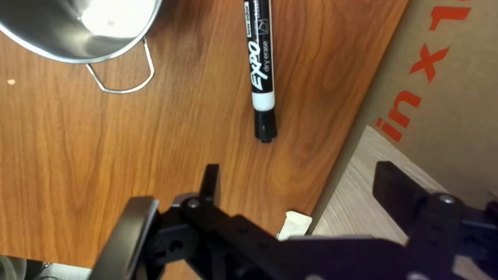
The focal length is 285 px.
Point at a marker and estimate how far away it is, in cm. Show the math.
Position in the image: (261, 69)
Edges: (251, 71), (273, 70)
Size in the image = sqrt((273 - 251)**2 + (71 - 70)**2) = 22 px
Actual size ~ 1.6 cm
Depth = focal length * actual size / size in the image = 285 * 1.6 / 22 = 20.7 cm
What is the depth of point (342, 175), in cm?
24.0
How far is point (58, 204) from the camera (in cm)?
25.8
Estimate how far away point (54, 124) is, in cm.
22.5
